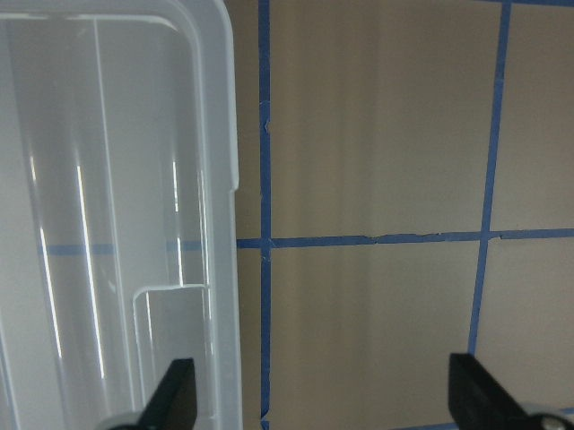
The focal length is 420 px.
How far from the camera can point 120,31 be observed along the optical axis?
0.354 meters

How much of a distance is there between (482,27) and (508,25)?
0.027 m

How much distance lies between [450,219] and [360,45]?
0.201 meters

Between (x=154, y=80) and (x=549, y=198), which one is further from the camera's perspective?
(x=549, y=198)

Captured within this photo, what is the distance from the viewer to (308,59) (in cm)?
38.4

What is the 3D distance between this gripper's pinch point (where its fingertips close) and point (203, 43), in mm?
152

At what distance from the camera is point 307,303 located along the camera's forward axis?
17.27 inches

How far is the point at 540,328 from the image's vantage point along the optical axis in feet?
1.621

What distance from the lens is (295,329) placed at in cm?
44.3

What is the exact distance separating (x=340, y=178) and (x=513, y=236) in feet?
0.691

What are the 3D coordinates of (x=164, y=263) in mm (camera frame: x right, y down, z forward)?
(-121, 47, 405)

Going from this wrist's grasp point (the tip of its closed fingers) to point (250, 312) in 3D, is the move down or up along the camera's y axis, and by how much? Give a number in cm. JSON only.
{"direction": "down", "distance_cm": 4.3}

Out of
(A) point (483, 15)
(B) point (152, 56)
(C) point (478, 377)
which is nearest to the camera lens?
(C) point (478, 377)

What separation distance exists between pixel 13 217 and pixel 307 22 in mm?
317

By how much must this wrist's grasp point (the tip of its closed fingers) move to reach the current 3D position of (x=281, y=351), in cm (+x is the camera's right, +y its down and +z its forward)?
(-2.0, 8.9, 28.7)

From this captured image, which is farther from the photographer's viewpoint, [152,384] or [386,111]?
[152,384]

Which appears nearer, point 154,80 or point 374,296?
point 154,80

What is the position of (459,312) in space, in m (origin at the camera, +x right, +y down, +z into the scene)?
(0.193, 0.110, 0.471)

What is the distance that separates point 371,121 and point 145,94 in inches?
8.30

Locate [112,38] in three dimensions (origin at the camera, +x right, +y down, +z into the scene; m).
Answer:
(-0.150, -0.151, 0.354)

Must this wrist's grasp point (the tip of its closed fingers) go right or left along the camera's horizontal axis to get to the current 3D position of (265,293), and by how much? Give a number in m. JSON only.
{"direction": "left", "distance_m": 0.036}

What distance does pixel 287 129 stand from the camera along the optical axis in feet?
1.296

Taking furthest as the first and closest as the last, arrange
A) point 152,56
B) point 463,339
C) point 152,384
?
point 463,339 → point 152,384 → point 152,56

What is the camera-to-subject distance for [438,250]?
1.474 feet

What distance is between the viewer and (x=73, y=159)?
37.0 centimetres

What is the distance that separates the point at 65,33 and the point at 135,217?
16.6 cm

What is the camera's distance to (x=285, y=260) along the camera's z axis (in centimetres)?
42.4
